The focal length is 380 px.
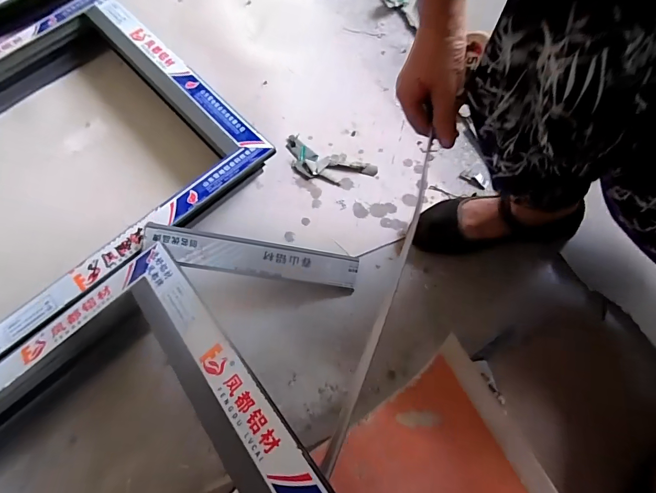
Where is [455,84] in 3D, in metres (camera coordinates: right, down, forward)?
(0.126, -0.161, 0.375)

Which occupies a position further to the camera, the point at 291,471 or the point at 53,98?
the point at 53,98

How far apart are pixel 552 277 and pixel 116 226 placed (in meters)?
0.76

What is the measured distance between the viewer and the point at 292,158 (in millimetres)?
692

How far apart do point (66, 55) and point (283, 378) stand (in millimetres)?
818

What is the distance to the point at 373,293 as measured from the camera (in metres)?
0.58

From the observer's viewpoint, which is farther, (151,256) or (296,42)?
(296,42)

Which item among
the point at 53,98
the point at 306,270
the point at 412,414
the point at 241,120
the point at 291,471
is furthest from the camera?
the point at 53,98

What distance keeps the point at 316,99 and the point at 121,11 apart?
439 millimetres

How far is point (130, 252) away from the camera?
0.55 meters

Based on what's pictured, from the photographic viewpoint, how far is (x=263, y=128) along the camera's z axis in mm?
714

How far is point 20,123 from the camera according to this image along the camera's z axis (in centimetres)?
75.0

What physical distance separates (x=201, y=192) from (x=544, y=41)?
471 millimetres

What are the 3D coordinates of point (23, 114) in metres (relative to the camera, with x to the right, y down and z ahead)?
(-0.607, -0.262, 0.754)

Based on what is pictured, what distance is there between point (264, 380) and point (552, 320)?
42.8 centimetres

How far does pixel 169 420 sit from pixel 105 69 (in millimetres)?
723

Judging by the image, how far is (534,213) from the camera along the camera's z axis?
1.648 ft

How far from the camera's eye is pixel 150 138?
0.73m

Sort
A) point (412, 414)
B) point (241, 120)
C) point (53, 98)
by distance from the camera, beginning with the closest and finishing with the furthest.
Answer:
point (412, 414)
point (241, 120)
point (53, 98)

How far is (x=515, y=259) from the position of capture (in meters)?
0.59

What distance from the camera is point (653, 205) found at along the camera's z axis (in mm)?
350

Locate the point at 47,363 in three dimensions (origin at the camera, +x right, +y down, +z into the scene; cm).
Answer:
(-35.3, 14.7, 47.6)

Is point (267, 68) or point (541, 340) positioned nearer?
point (541, 340)
